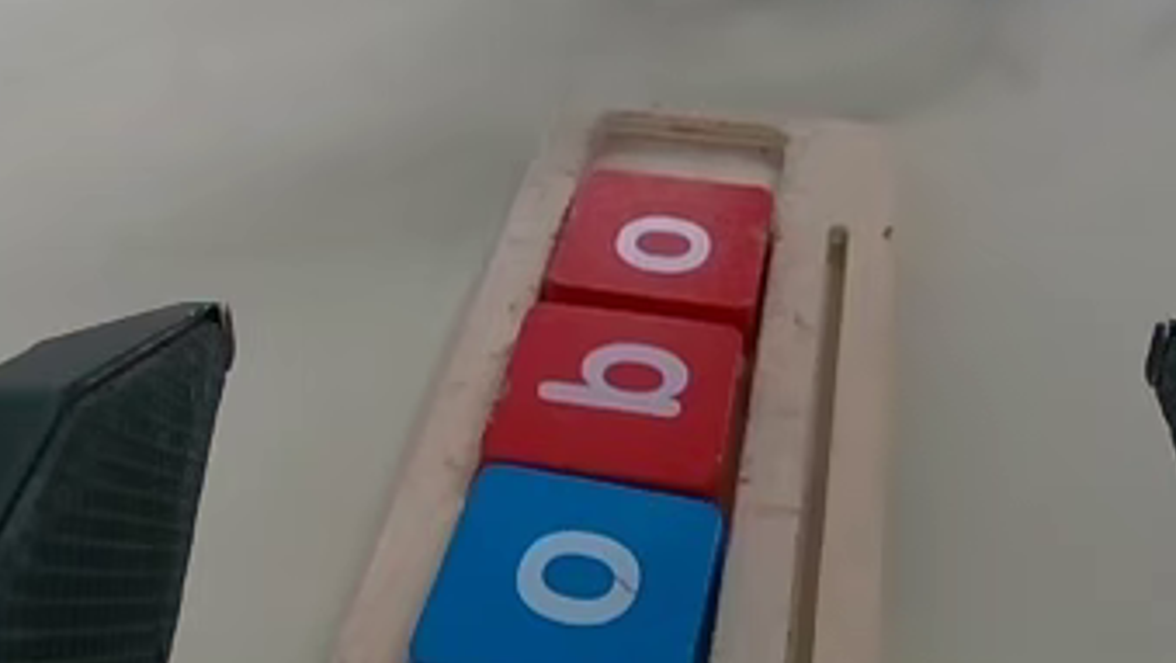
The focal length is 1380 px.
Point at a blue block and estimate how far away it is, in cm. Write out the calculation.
Position in the image: (570, 605)
Edge pixels: (438, 576), (708, 623)
Apparent span = √((708 − 438)² + (623 − 576)²) = 274 px
True span ≈ 3.1 cm
Depth = focal length × true span ÷ apparent span = 1380 × 3.1 ÷ 274 = 15.6 cm
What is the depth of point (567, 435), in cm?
17.8
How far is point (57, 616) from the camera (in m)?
0.07
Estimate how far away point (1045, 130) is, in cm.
25.6
